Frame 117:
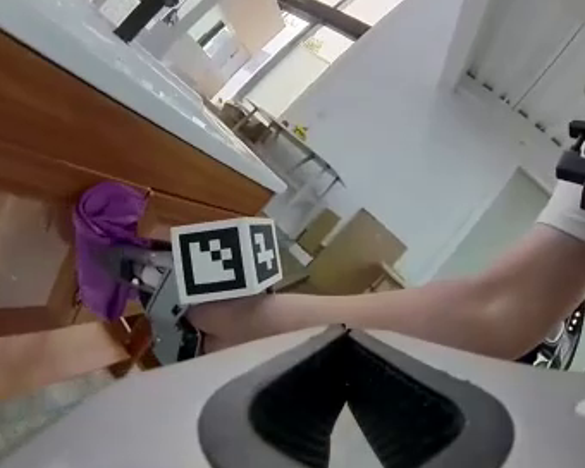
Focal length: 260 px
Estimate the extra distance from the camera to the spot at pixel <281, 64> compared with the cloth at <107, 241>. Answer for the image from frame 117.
Something like 10.5 feet.

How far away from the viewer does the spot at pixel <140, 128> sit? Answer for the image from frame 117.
Maybe 0.8 feet.

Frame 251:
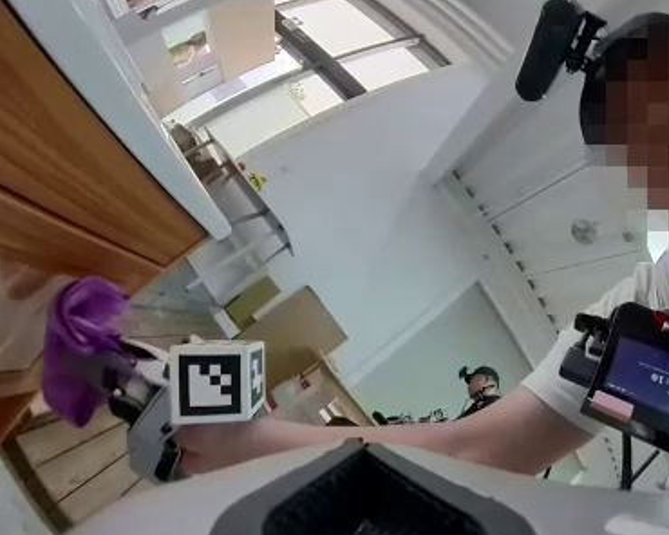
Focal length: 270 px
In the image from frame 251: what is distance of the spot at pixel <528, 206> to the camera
7.2 feet or so.

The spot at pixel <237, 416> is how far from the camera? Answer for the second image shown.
0.7 feet from the camera.

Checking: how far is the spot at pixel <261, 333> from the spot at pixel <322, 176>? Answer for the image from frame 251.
Straight line: 5.5 feet.

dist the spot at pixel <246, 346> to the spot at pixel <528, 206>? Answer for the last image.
Around 9.2 feet, point to point.

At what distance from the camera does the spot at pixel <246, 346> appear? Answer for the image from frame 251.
Looks like 0.7 feet.

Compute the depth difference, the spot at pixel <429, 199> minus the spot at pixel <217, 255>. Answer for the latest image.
Roughly 1.7 feet.

